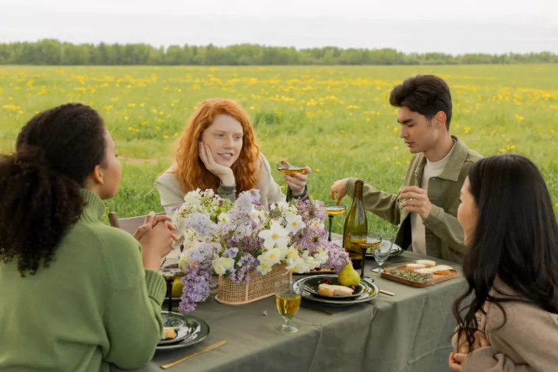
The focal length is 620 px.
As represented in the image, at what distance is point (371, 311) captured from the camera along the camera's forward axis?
2.35 metres

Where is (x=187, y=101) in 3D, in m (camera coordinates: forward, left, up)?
(10.90, 1.61, 1.48)

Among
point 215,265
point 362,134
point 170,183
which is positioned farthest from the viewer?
point 362,134

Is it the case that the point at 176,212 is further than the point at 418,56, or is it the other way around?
the point at 418,56

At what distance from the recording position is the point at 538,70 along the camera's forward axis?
18.4 m

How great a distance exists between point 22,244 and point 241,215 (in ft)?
2.78

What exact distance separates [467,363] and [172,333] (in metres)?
0.95

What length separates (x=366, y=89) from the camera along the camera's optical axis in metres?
13.9

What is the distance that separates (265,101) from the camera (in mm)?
11688

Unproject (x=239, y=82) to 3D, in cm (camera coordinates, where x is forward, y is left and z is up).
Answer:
(1331, 86, 224)

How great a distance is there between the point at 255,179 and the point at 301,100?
8.69 meters

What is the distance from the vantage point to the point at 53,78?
11.1 metres

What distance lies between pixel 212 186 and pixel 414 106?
1226 mm

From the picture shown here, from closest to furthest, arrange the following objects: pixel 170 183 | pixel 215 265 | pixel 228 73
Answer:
pixel 215 265 → pixel 170 183 → pixel 228 73

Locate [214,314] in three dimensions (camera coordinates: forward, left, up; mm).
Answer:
(2244, 236, -465)

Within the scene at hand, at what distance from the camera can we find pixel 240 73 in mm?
14688

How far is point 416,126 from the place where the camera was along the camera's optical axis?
11.5ft

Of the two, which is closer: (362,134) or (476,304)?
(476,304)

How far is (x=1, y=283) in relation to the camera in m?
1.79

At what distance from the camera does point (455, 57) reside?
18.4 meters

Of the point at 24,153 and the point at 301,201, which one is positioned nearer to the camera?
the point at 24,153

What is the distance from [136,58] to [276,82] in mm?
3302

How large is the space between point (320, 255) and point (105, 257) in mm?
968
